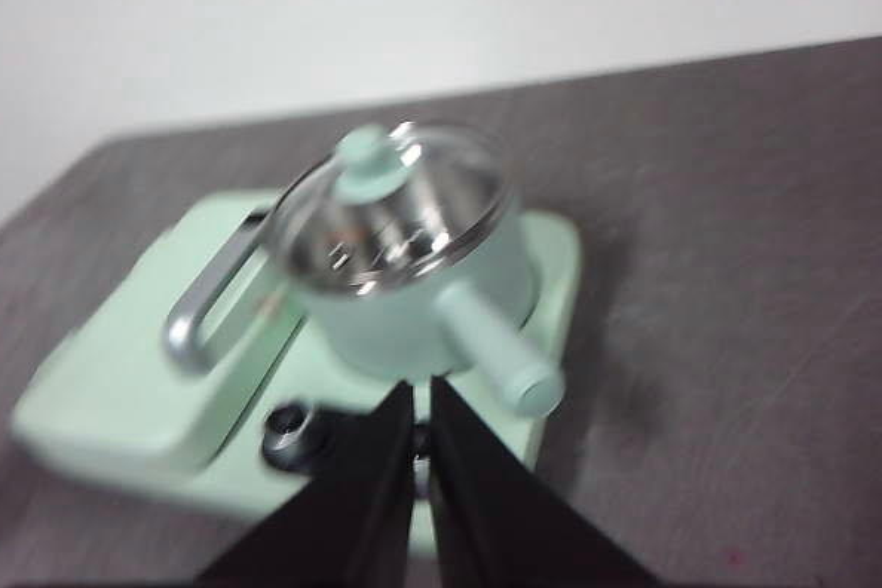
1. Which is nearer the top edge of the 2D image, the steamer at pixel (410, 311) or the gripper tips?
the steamer at pixel (410, 311)
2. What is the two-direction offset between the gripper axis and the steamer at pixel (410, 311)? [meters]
left: 0.005, then down: 0.096
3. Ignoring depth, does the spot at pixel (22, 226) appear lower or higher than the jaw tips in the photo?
higher
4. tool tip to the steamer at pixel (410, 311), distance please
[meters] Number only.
0.243
